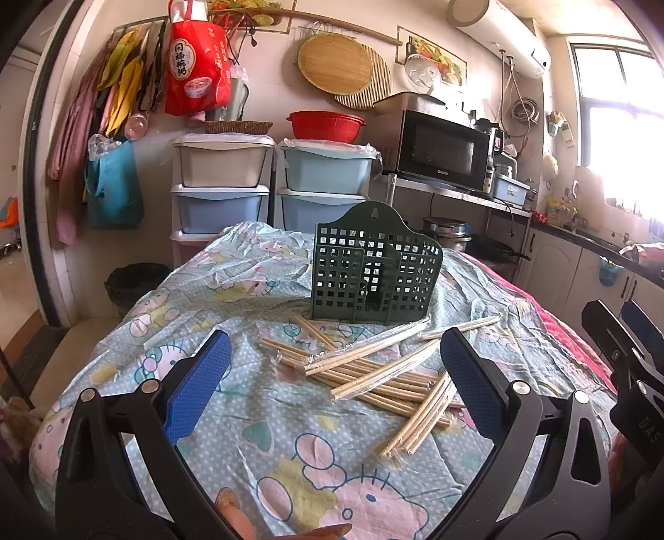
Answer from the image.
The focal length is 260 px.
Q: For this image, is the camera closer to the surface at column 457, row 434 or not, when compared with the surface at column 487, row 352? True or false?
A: true
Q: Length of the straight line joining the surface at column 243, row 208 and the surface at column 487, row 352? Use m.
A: approx. 0.785 meters
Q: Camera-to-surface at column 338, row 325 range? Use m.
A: approx. 0.339 meters
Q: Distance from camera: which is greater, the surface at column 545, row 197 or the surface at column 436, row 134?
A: the surface at column 545, row 197
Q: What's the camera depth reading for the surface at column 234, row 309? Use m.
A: approx. 0.341 meters
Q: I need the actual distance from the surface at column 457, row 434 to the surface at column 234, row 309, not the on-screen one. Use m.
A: approx. 0.316 meters
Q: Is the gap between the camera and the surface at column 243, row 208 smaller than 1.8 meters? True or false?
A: true
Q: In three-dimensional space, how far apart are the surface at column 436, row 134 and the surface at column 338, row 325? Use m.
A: approx. 0.876 meters
